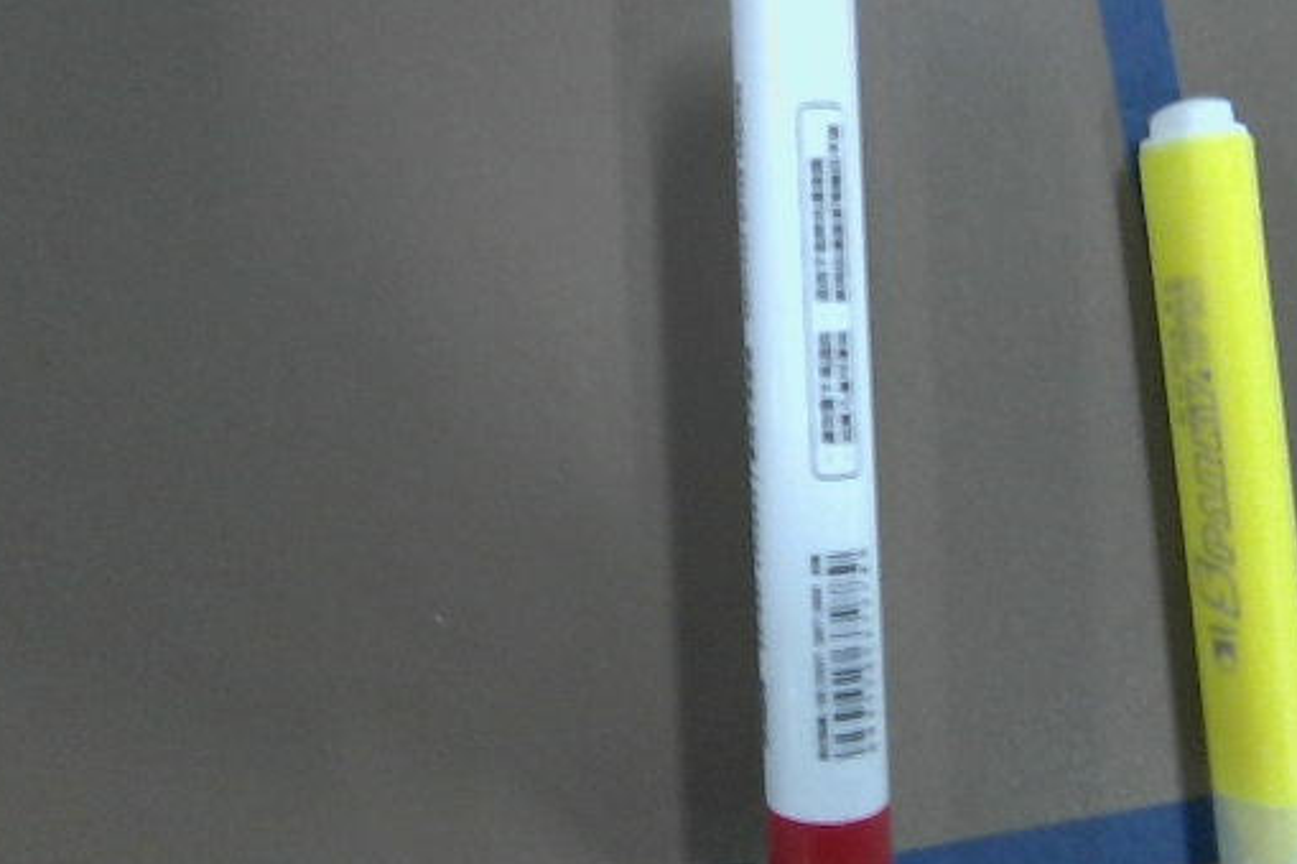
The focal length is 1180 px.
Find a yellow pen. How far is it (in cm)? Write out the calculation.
Pixel: (1201, 184)
Edge pixels: (1182, 513), (1293, 500)
Size in pixels = √((1293 − 1182)² + (513 − 500)²) = 112 px
True size ≈ 1.6 cm
Distance = focal length × true size ÷ size in pixels = 1180 × 1.6 ÷ 112 = 16.9 cm
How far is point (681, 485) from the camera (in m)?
0.181
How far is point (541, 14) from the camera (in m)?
0.184
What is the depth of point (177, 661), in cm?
17.4
